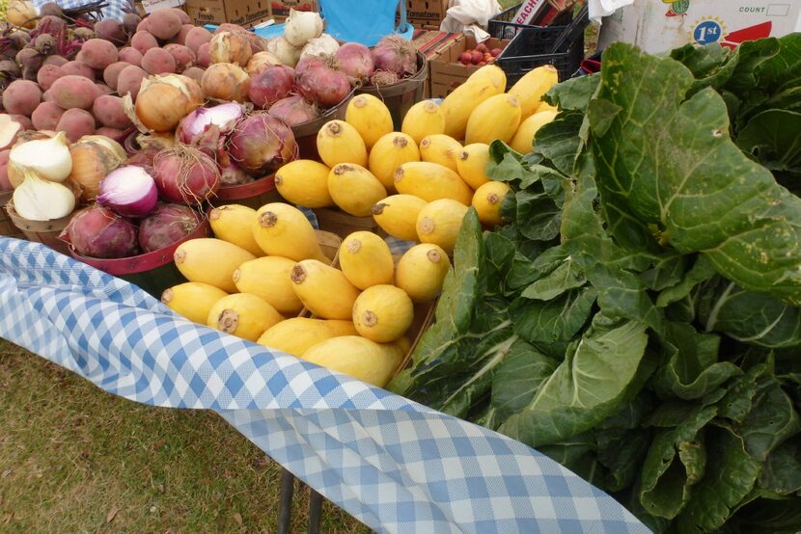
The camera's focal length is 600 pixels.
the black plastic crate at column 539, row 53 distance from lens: 168.3 centimetres
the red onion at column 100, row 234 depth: 76.9 centimetres
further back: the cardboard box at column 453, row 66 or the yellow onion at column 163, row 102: the cardboard box
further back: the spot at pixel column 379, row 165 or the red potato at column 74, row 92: the red potato at column 74, row 92
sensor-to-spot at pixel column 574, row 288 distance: 58.2 centimetres
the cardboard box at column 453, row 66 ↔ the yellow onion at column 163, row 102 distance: 92.3 centimetres
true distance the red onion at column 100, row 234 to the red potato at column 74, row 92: 45.7 centimetres
